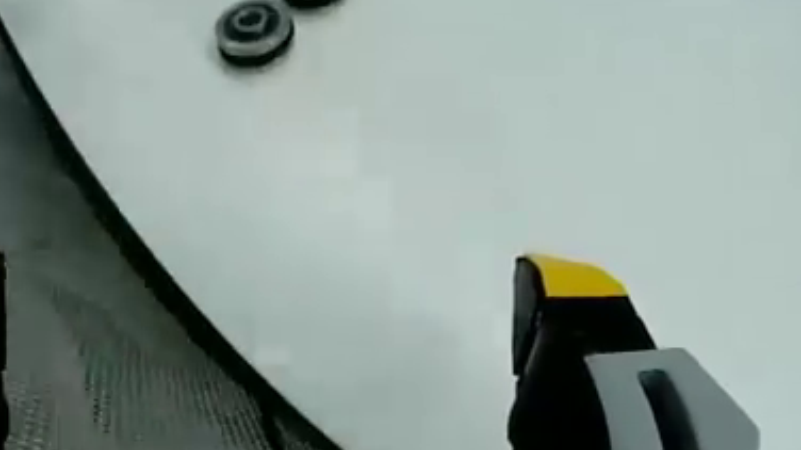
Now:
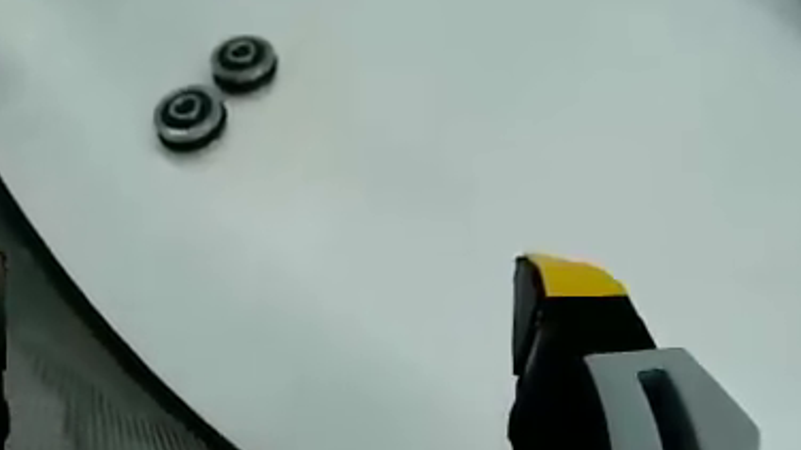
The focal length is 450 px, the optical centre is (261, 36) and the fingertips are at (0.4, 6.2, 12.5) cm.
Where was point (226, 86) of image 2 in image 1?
[294, 1]
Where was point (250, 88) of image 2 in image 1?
[319, 4]
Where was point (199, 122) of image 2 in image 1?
[264, 36]
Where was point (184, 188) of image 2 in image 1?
[245, 107]
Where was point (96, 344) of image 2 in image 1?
[137, 279]
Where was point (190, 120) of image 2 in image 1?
[255, 33]
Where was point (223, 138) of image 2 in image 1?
[289, 54]
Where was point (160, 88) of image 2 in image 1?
[222, 3]
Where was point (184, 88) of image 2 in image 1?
[249, 1]
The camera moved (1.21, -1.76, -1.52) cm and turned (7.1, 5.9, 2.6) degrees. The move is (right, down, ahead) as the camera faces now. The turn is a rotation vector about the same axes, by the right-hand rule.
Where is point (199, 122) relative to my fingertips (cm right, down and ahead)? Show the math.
In image 1: (264, 36)
Lens distortion: small
With the camera's turn undone = (264, 36) rotated by (-7.1, -5.9, -2.6) degrees = (219, 93)
Parallax in y = 93 - 122 = -29 px
Pixels from centre = 93 - 36 = 57 px
Depth = (focal length * move down - pixels from centre * move ahead) / parallax = (450 * (-1.76) - 57 * (-1.52)) / (-29) = (-792 - (-86.64)) / (-29) = -705.36 / (-29) = 24.3 cm
Right of the camera = (x - centre x) * depth / focal length = (199 - 261) * 24.3 / 450 = -3.3 cm
Down from the camera = (y - centre y) * depth / focal length = (122 - 36) * 24.3 / 450 = 4.6 cm
From the fingertips = (right, down, depth) - fingertips = (-3.3, 4.6, 24.3) - (0.4, 6.2, 12.5) = (-3.7, -1.6, 11.8) cm
Between the fingers? no
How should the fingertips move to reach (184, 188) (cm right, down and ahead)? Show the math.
In image 1: (245, 107)
Lens distortion: too large to triangulate
Depth by eye ~ 23.8 cm
Right of the camera ~ -4.3 cm
Down from the camera ~ 8.4 cm
From the fingertips = (right, down, depth) - fingertips = (-4.3, 8.4, 23.8) - (0.4, 6.2, 12.5) = (-4.7, 2.2, 11.3) cm
Between the fingers? no
